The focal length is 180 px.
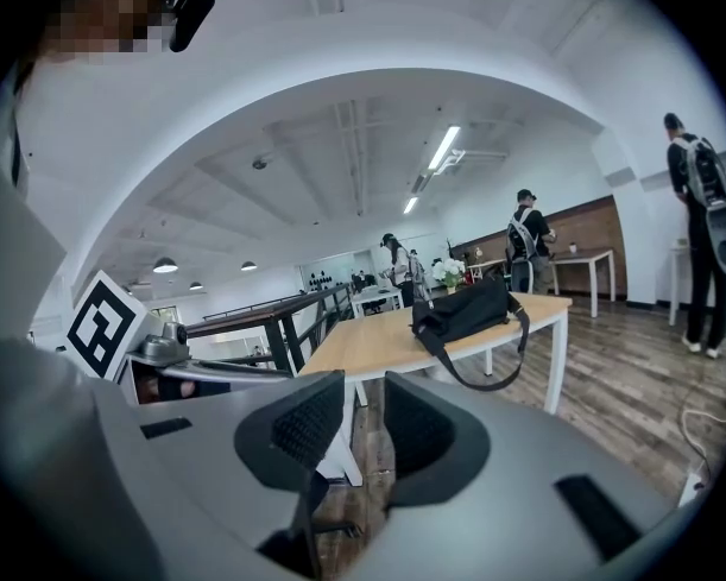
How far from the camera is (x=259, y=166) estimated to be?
1.979 m

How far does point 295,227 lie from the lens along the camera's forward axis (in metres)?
5.580

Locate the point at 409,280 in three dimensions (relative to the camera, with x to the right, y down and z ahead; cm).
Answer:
(68.1, -13.8, 258.1)

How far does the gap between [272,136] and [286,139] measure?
0.253 m

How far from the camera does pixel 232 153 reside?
223.8 centimetres

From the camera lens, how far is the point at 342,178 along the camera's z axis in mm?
4009

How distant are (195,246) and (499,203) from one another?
8.369 metres

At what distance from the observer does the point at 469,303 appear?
618 millimetres

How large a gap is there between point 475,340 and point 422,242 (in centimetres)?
576.7

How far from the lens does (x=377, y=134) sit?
2.583 m

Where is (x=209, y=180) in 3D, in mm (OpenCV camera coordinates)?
(-3057, -2186, 2544)

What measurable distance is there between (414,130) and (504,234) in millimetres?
2862

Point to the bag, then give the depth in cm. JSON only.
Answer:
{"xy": [465, 311], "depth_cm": 60.7}

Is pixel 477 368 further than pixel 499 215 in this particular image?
No

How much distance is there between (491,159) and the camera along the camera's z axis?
2.545 meters

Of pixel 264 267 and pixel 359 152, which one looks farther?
pixel 264 267

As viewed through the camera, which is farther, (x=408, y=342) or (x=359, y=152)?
(x=359, y=152)

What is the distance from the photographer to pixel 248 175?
9.798ft
